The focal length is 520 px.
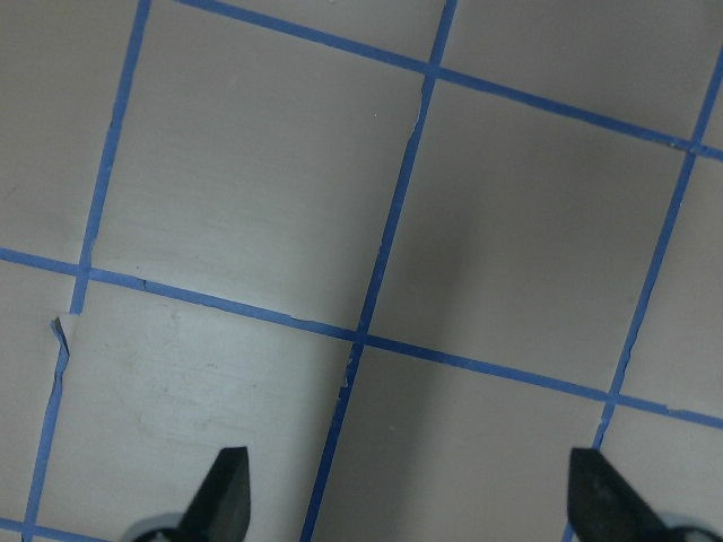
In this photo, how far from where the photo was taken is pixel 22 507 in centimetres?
45.6

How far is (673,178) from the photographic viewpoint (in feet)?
1.457

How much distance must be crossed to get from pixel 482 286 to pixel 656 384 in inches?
7.23

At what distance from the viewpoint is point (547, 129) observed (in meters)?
0.434

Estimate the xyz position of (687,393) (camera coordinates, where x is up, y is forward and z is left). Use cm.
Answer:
(-11.1, 46.9, -28.9)

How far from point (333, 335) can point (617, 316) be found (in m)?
0.248

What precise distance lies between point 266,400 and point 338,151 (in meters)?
0.221

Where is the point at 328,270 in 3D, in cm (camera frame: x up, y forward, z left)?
(0.0, 44.0, 3.2)

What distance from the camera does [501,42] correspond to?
424mm

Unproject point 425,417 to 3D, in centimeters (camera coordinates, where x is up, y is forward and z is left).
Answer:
(-13.0, 46.0, -5.2)

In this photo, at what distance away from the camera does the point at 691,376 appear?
0.467 metres

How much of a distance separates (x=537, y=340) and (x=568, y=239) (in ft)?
0.298

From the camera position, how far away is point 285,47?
1.368ft

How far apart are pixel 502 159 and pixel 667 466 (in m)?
0.320

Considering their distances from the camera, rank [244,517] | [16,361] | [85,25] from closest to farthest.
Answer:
[244,517]
[85,25]
[16,361]

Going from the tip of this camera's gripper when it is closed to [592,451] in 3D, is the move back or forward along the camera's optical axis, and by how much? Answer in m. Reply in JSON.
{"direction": "back", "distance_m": 0.020}

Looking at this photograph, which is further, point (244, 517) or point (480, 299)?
point (480, 299)

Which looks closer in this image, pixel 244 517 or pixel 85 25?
pixel 244 517

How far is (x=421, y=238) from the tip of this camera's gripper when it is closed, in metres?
0.294

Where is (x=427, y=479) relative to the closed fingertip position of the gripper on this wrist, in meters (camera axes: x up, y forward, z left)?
(-0.129, 0.307, -0.043)

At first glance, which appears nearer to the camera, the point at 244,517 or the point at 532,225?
the point at 244,517

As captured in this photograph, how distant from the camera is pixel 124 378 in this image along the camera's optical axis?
44.5cm

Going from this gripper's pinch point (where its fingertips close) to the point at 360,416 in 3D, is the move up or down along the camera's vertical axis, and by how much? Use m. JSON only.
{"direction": "down", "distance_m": 0.070}

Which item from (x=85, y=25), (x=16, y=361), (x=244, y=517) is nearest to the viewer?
(x=244, y=517)

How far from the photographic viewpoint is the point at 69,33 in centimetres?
40.9

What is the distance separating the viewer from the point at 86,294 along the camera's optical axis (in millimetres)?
435

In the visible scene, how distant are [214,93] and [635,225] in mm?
369
